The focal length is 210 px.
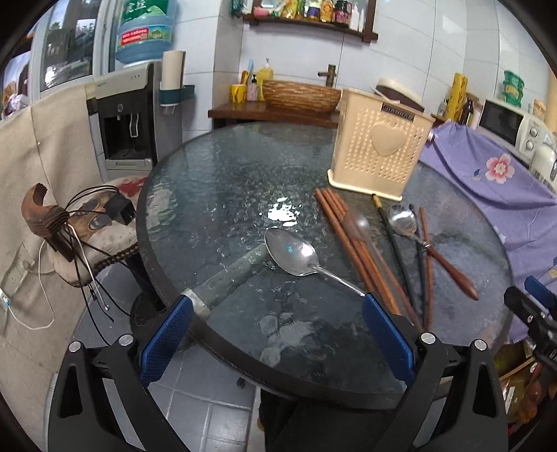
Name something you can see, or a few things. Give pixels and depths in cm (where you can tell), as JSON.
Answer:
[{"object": "wooden-handled spoon", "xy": [404, 219], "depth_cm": 24.9}, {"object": "metal spoon", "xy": [292, 252], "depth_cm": 18.5}, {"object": "cream perforated utensil holder", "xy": [379, 146], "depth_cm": 26.9}, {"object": "small translucent spoon", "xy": [359, 226], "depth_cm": 22.1}, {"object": "round glass table", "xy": [216, 181]}, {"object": "water dispenser", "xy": [125, 115]}]

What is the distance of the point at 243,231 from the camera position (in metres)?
0.23

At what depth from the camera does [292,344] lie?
0.14 metres

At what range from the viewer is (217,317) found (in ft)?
0.50

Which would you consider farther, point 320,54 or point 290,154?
point 320,54

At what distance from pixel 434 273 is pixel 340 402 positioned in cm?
19.4

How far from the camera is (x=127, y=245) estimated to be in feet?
1.12

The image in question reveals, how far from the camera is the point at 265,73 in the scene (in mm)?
971

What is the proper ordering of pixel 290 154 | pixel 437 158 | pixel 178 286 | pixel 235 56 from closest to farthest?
pixel 178 286 < pixel 290 154 < pixel 437 158 < pixel 235 56

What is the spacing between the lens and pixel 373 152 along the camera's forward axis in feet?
0.91

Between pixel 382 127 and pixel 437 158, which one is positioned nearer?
pixel 382 127

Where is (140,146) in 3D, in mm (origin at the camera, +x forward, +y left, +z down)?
(713, 581, -371)

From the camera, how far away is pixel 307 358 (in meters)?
0.13

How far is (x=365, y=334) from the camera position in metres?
0.15

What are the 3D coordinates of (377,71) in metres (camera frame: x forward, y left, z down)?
(0.920, -0.608, -0.992)

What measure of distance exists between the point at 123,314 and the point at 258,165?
90.8 centimetres

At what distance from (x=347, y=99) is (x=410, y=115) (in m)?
0.10

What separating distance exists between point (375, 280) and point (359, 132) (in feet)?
0.67
